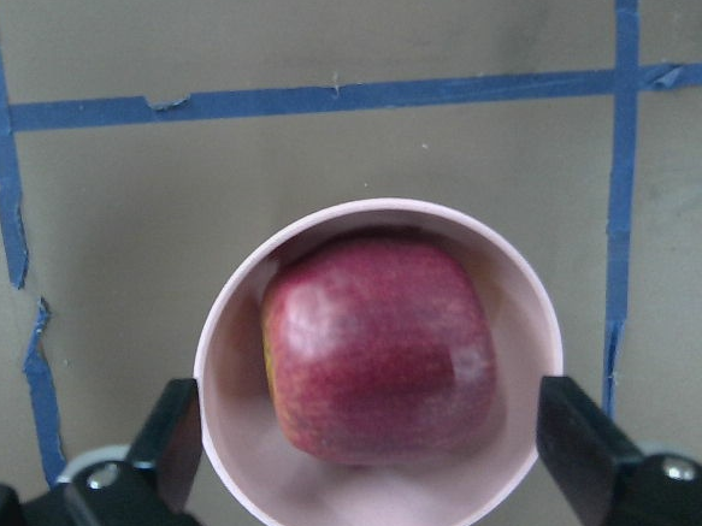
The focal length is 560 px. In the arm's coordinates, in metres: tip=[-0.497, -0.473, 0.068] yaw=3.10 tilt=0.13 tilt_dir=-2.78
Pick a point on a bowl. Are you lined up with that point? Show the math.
Bowl: pixel (329, 506)
Going straight down, the gripper lands at: (366, 394)
Gap right in the image ≈ -0.008 m
Gap up in the image ≈ -0.055 m
Image right, in the arm's axes = (cos(yaw), sin(yaw)) = (cos(3.10), sin(3.10)) = (-0.999, 0.042)
Image up, in the arm's axes = (-sin(yaw), cos(yaw)) = (-0.042, -0.999)
Move = gap right × image right + gap up × image up = -0.008 × (-0.999, 0.042) + (-0.055) × (-0.042, -0.999) = (0.010, 0.055) m
New position = tip + move = (-0.497, -0.473) + (0.010, 0.055) = (-0.487, -0.418) m
Distance to move = √(0.010² + 0.055²) = 0.056 m
Lined up (within 0.02 m)? 0.056 ≥ 0.02, so no
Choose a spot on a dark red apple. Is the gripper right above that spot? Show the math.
Dark red apple: pixel (379, 347)
Going straight down, the gripper lands at: (366, 394)
Gap right in the image ≈ 0.004 m
Gap up in the image ≈ 0.013 m
Image right, in the arm's axes = (cos(yaw), sin(yaw)) = (cos(3.10), sin(3.10)) = (-0.999, 0.042)
Image up, in the arm's axes = (-sin(yaw), cos(yaw)) = (-0.042, -0.999)
Move = gap right × image right + gap up × image up = 0.004 × (-0.999, 0.042) + 0.013 × (-0.042, -0.999) = (-0.005, -0.013) m
New position = tip + move = (-0.497, -0.473) + (-0.005, -0.013) = (-0.502, -0.486) m
Distance to move = √((-0.005)² + (-0.013)²) = 0.014 m
Lined up (within 0.02 m)? 0.014 < 0.02, so yes
